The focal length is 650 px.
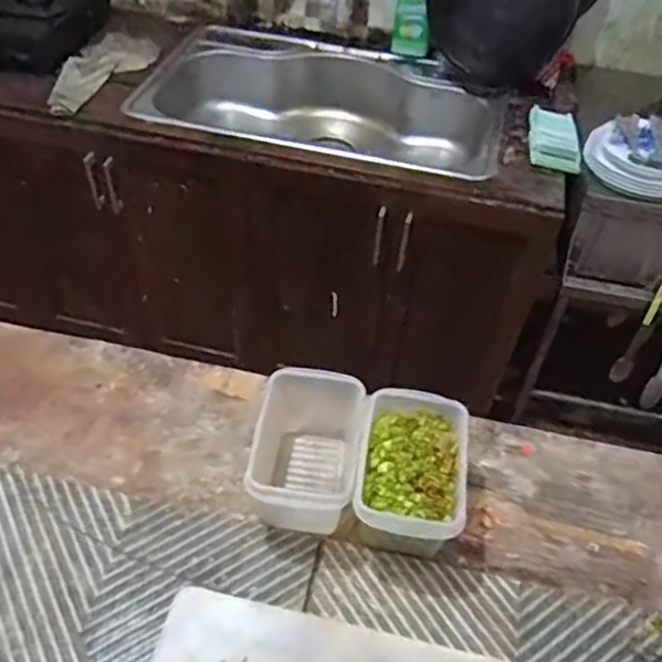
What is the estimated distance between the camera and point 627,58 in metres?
1.615

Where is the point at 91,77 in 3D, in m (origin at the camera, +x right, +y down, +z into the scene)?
(-0.581, -0.613, 1.580)

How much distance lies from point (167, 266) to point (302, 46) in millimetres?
699

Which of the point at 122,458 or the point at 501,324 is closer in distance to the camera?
the point at 122,458

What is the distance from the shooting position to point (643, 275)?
1.345m

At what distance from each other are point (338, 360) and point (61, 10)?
1.154 metres

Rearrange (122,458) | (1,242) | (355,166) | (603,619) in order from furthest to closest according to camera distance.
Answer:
(1,242), (355,166), (122,458), (603,619)

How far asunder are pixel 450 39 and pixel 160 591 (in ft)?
4.539

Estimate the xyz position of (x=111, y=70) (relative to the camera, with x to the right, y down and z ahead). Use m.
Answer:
(-0.553, -0.656, 1.641)

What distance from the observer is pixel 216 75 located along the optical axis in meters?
1.749

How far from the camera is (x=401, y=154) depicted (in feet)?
5.870

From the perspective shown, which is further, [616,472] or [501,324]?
[501,324]

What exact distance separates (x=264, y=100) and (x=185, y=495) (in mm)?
1361

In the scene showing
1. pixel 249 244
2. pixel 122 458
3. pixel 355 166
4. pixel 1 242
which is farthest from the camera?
pixel 1 242

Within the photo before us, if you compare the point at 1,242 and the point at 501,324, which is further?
the point at 1,242

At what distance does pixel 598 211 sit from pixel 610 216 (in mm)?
25

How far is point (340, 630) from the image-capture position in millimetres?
606

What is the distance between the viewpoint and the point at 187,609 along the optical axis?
619mm

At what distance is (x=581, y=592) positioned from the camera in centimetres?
65.2

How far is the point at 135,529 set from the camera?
0.675 meters

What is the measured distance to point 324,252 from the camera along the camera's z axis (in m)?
1.546

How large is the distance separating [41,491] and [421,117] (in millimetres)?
1386

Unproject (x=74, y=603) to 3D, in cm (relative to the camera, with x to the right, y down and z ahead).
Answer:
(-24.5, 26.1, 62.5)
